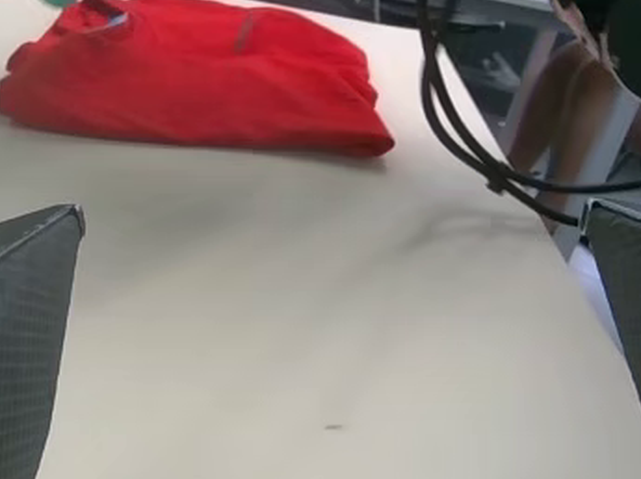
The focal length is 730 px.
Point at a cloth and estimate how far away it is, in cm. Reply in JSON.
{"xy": [171, 69], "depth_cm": 42.3}
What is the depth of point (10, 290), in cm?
7.4
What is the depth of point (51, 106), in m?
0.37
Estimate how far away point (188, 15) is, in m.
0.55
